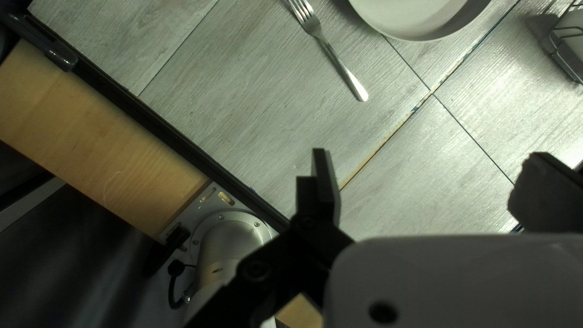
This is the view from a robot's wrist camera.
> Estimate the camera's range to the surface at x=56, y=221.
About 67.0 cm.
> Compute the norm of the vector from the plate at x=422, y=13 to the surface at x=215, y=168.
About 36.5 cm.
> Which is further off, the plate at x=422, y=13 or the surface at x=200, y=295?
The plate at x=422, y=13.
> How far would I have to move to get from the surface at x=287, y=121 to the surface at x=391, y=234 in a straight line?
About 26.6 cm.
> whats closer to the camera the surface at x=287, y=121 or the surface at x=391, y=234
The surface at x=287, y=121.
